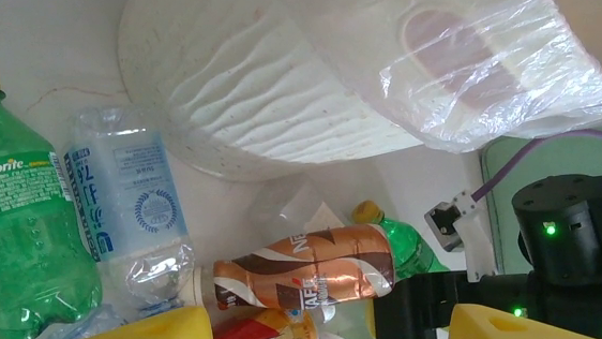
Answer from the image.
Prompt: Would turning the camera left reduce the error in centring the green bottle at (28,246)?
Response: Yes

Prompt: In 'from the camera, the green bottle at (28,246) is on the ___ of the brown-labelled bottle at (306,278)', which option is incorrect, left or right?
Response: Right

